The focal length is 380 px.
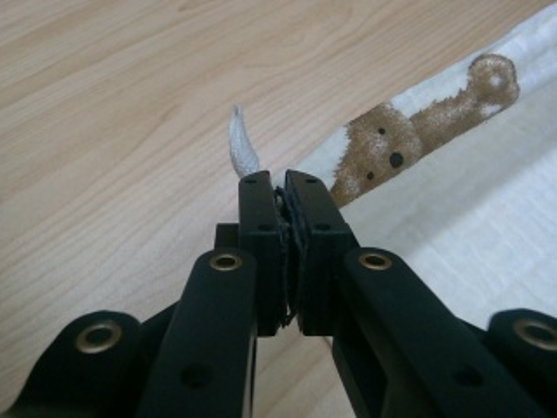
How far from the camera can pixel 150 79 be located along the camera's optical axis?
20.1 centimetres

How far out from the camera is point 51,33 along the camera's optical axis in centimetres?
21.4

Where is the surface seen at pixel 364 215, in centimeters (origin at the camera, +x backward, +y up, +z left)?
(-17.1, -0.3, -3.8)

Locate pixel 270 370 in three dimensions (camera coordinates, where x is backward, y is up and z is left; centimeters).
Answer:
(-14.2, -6.1, 0.3)

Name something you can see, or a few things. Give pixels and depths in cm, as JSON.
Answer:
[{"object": "cloth", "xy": [491, 218], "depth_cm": 17.2}]

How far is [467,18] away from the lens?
0.742 ft

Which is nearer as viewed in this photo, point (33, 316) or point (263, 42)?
point (33, 316)

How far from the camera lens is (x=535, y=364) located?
56mm

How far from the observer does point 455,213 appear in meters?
0.173

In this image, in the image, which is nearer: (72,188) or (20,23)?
(72,188)

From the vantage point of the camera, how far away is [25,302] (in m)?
0.149

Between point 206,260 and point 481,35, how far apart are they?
22.2 cm

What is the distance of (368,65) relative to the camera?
20.9cm

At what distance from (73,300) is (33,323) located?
1.7 centimetres

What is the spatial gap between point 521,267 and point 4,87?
26.9 centimetres

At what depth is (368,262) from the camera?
3.11 inches

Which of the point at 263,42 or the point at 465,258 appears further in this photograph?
the point at 263,42

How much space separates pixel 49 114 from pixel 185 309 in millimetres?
178
